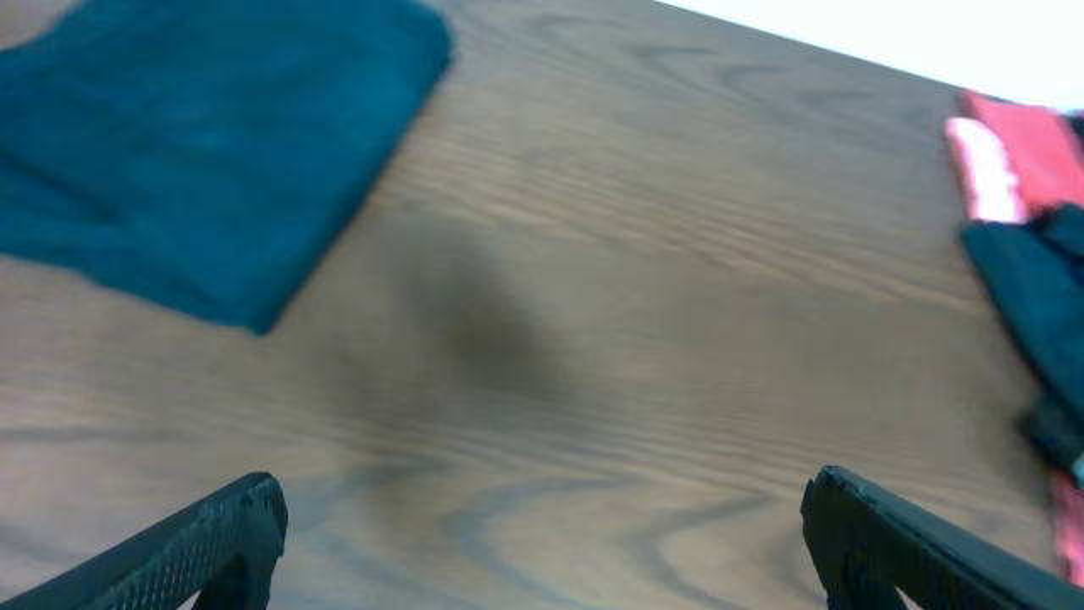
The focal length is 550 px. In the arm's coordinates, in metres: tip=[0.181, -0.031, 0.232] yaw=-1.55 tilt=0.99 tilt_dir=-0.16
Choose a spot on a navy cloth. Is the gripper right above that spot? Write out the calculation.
Navy cloth: pixel (205, 116)
Spot straight below the gripper: (427, 575)
Gap right in the image ≈ -0.179 m
Gap up in the image ≈ 0.271 m
Image right, in the arm's axes = (cos(yaw), sin(yaw)) = (cos(-1.55), sin(-1.55)) = (0.021, -1.000)
Image up, in the arm's axes = (-sin(yaw), cos(yaw)) = (1.000, 0.021)
Move = gap right × image right + gap up × image up = -0.179 × (0.021, -1.000) + 0.271 × (1.000, 0.021) = (0.267, 0.185) m
Target = tip + move = (0.181, -0.031) + (0.267, 0.185) = (0.448, 0.154) m
Length of the move = √(0.267² + 0.185²) = 0.325 m
Lined up (within 0.02 m)? 0.325 ≥ 0.02, so no
